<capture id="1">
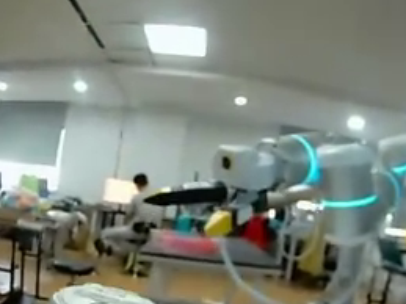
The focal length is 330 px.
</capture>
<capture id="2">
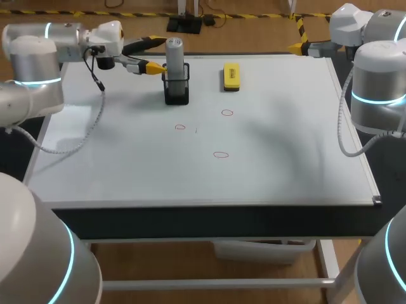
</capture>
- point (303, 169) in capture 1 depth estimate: 0.6m
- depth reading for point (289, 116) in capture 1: 5.0m
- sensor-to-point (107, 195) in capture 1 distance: 4.5m
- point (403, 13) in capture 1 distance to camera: 2.1m
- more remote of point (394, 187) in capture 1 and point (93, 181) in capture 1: Point (93, 181) in capture 1
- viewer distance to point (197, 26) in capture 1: 3.0m
